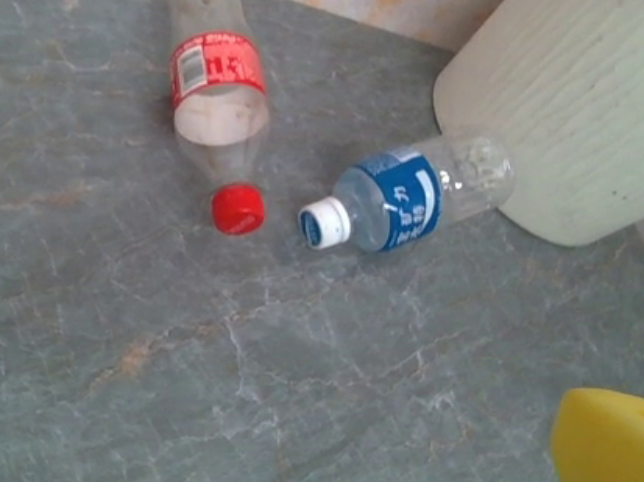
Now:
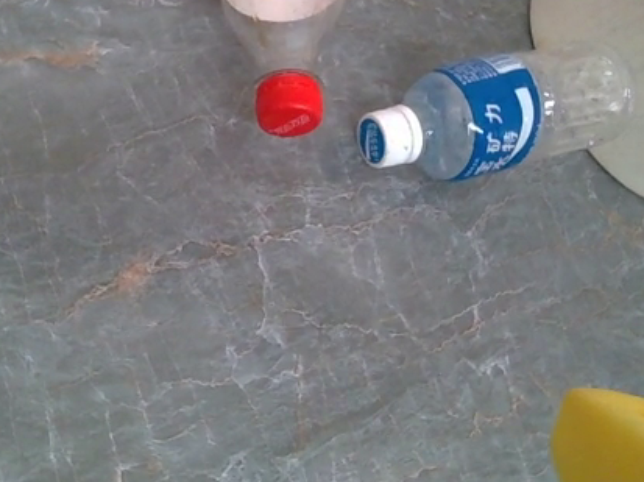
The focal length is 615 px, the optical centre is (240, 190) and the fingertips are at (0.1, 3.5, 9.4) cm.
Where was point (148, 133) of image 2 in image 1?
[131, 246]
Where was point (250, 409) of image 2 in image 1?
[238, 456]
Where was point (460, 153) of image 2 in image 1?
[384, 229]
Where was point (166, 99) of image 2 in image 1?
[142, 217]
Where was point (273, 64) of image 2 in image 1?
[222, 180]
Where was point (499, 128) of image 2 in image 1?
[408, 204]
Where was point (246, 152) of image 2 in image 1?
[210, 251]
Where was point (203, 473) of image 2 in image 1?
out of view
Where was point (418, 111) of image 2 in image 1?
[343, 200]
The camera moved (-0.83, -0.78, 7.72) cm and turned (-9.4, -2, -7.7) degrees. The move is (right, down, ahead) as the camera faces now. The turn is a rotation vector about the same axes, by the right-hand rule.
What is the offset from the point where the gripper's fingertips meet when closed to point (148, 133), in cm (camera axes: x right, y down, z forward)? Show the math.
In image 1: (131, 246)
Lens distortion: small
With the camera's turn undone = (131, 246) rotated by (9.4, 2, 7.7) degrees = (153, 132)
Parallax in x = 153 - 148 = 5 px, too small to triangulate
Depth by eye ≈ 27.6 cm
Right of the camera = (x - centre x) · depth / focal length = (148 - 240) · 27.6 / 615 = -4.1 cm
Down from the camera = (y - centre y) · depth / focal length = (133 - 190) · 27.6 / 615 = -2.6 cm
From the fingertips = (right, down, depth) - fingertips = (-4.1, -2.6, 27.6) - (0.1, 3.5, 9.4) = (-4.2, -6.1, 18.2) cm
Is that point where the fingertips would close? no
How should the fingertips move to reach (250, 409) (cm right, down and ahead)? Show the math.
In image 1: (238, 456)
Lens distortion: small
With the camera's turn undone = (238, 456) rotated by (9.4, 2, 7.7) degrees = (232, 342)
Parallax in y = 342 - 409 = -67 px
Pixels from centre = 342 - 190 = 152 px
Depth = (focal length · move down - pixels from centre · move ahead) / parallax = (615 · (-0.78) - 152 · 7.72) / (-67) = (-479.7 - 1173.44) / (-67) = -1653.14 / (-67) = 24.7 cm
Right of the camera = (x - centre x) · depth / focal length = (250 - 240) · 24.7 / 615 = 0.4 cm
Down from the camera = (y - centre y) · depth / focal length = (409 - 190) · 24.7 / 615 = 8.8 cm
From the fingertips = (right, down, depth) - fingertips = (0.4, 8.8, 24.7) - (0.1, 3.5, 9.4) = (0.3, 5.3, 15.3) cm
Is that point where the fingertips would close? no
